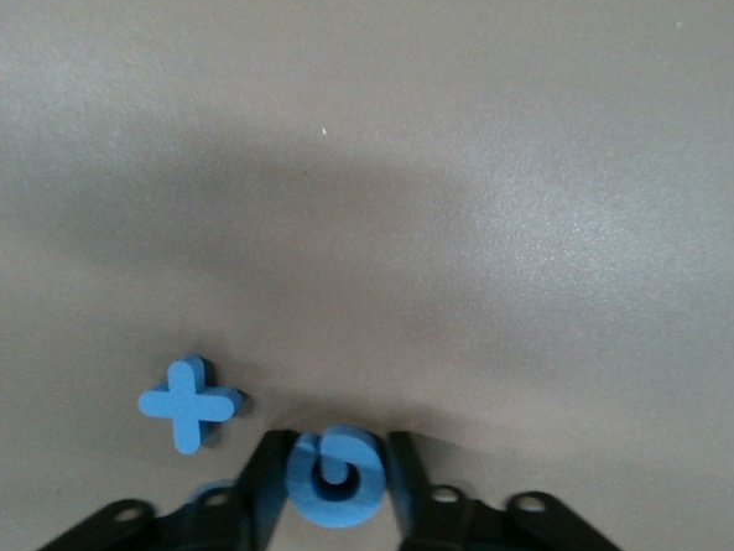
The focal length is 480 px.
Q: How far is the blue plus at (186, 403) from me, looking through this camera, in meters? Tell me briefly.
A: The camera is separated from the blue plus at (186, 403) by 0.146 m.
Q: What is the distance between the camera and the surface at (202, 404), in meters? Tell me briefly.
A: The camera sees the surface at (202, 404) at a depth of 0.146 m.
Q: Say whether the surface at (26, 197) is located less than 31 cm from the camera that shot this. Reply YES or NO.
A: YES.
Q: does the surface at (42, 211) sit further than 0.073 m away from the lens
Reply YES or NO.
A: YES.
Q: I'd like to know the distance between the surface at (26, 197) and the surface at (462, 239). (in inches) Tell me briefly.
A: Between the surface at (26, 197) and the surface at (462, 239), the distance is 5.3 in.
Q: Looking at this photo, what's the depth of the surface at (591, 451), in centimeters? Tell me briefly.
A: In camera coordinates, the surface at (591, 451) has a depth of 15.3 cm.
